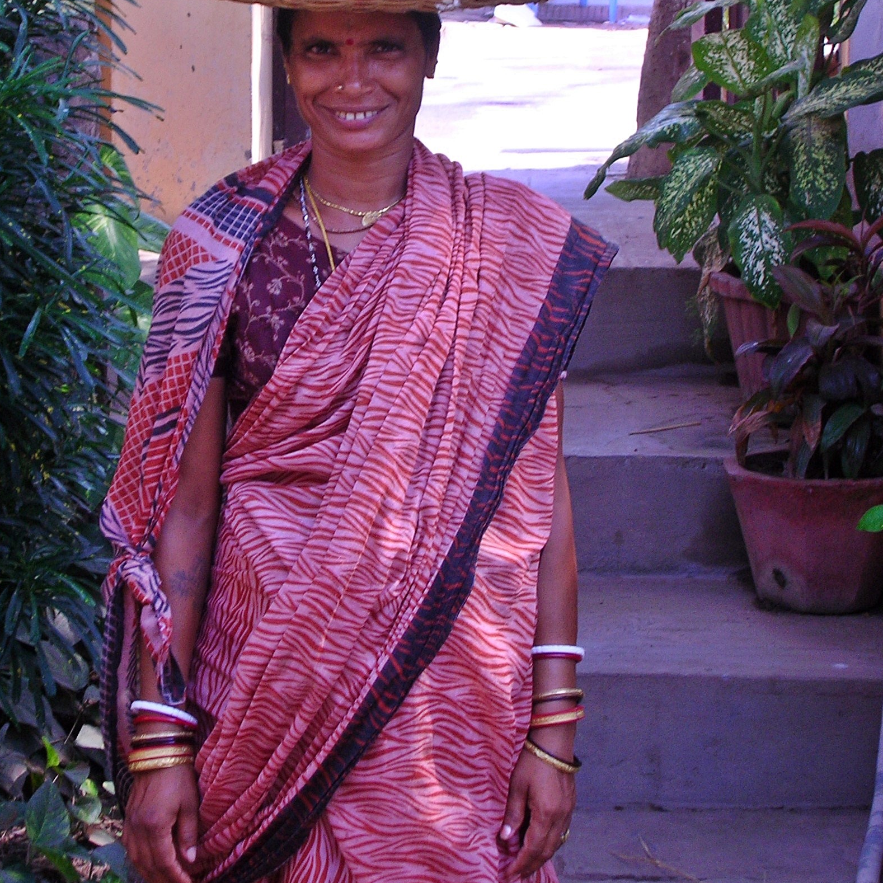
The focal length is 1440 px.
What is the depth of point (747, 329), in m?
3.961
